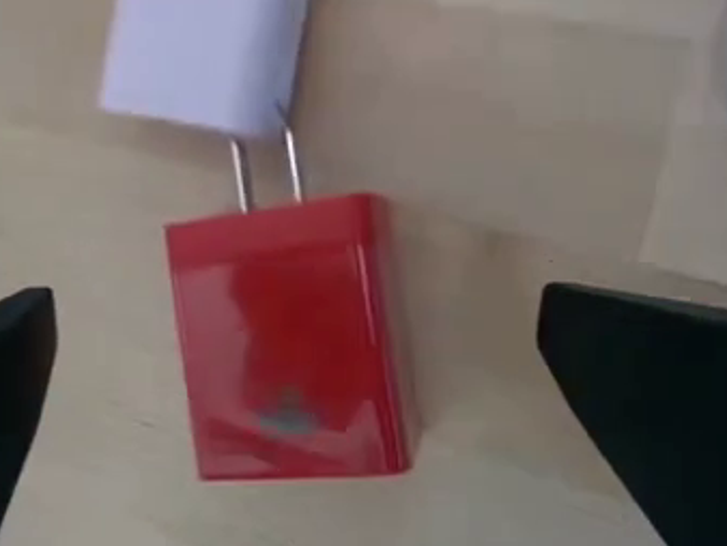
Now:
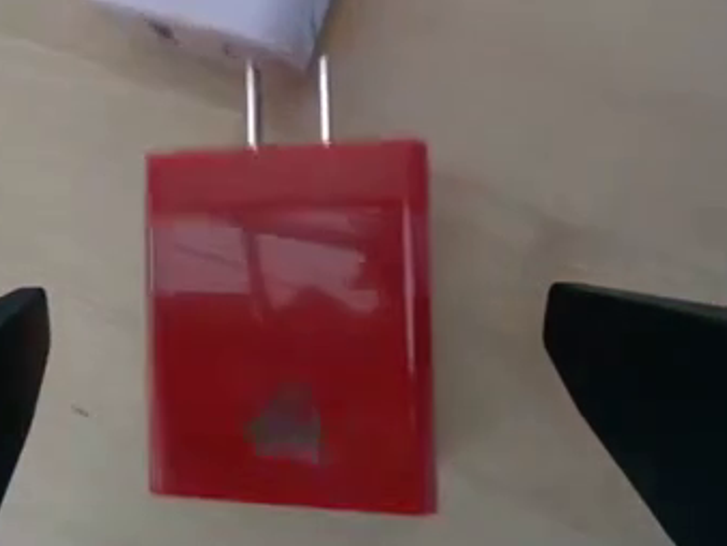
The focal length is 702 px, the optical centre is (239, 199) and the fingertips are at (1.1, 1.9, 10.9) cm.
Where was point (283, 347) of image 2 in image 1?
[282, 359]
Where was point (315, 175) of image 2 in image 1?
[291, 228]
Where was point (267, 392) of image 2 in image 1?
[274, 393]
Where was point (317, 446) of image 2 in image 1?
[316, 430]
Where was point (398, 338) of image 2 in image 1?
[366, 344]
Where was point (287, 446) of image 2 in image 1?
[293, 432]
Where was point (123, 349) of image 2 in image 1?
[170, 371]
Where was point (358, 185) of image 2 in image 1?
[324, 232]
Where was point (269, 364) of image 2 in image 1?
[267, 376]
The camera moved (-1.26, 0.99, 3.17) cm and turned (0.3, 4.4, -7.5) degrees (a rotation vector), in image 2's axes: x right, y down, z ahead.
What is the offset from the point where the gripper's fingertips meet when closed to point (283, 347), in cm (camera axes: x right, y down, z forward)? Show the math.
Same point in image 1: (282, 359)
Lens distortion: small
Corrected for the turn = (282, 359) rotated by (-0.3, -4.4, 7.5) degrees = (207, 363)
Parallax in x = 207 − 283 = -76 px
Pixels from centre = 207 − 239 = -32 px
Depth = (focal length × move right − pixels from centre × move ahead) ÷ parallax = (702 × (-1.26) − (-32) × 3.17) ÷ (-76) = (-884.52 − (-101.44)) ÷ (-76) = -783.08 ÷ (-76) = 10.3 cm
Right of the camera = (x − centre x) × depth ÷ focal length = (283 − 239) × 10.3 ÷ 702 = 0.6 cm
Down from the camera = (y − centre y) × depth ÷ focal length = (347 − 199) × 10.3 ÷ 702 = 2.2 cm
Offset = (right, down, depth) − fingertips = (0.6, 2.2, 10.3) − (1.1, 1.9, 10.9) = (-0.5, 0.3, -0.6) cm
Between the fingers? yes
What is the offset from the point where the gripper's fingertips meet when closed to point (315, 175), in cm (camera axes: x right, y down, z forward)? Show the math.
Same point in image 1: (291, 228)
Lens distortion: small
Corrected for the turn = (291, 228) rotated by (-0.3, -4.4, 7.5) degrees = (233, 235)
Parallax in x = 233 − 315 = -82 px
Pixels from centre = 233 − 239 = -6 px
Depth = (focal length × move right − pixels from centre × move ahead) ÷ parallax = (702 × (-1.26) − (-6) × 3.17) ÷ (-82) = (-884.52 − (-19.02)) ÷ (-82) = -865.5 ÷ (-82) = 10.6 cm
Right of the camera = (x − centre x) × depth ÷ focal length = (315 − 239) × 10.6 ÷ 702 = 1.1 cm
Down from the camera = (y − centre y) × depth ÷ focal length = (175 − 199) × 10.6 ÷ 702 = -0.4 cm
Offset = (right, down, depth) − fingertips = (1.1, -0.4, 10.6) − (1.1, 1.9, 10.9) = (0.0, -2.3, -0.3) cm
Between the fingers? no
